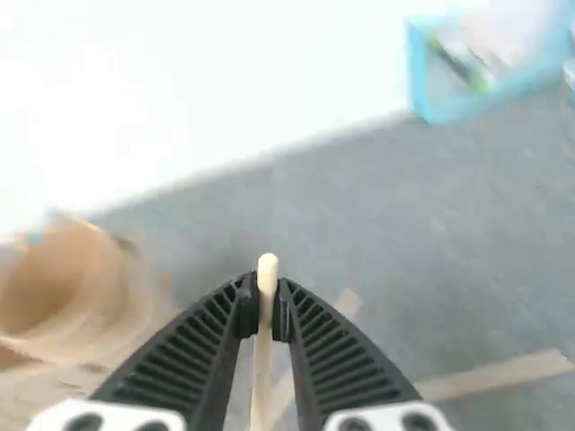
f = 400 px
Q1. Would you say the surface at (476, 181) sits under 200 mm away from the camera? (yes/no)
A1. no

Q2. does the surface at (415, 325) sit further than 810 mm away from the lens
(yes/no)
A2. no

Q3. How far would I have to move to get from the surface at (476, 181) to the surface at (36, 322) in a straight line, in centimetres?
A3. roughly 42.2 cm

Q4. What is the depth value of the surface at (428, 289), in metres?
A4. roughly 0.375 m

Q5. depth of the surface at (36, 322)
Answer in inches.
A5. roughly 9.2 in

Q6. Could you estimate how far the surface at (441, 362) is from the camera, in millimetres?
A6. roughly 332 mm

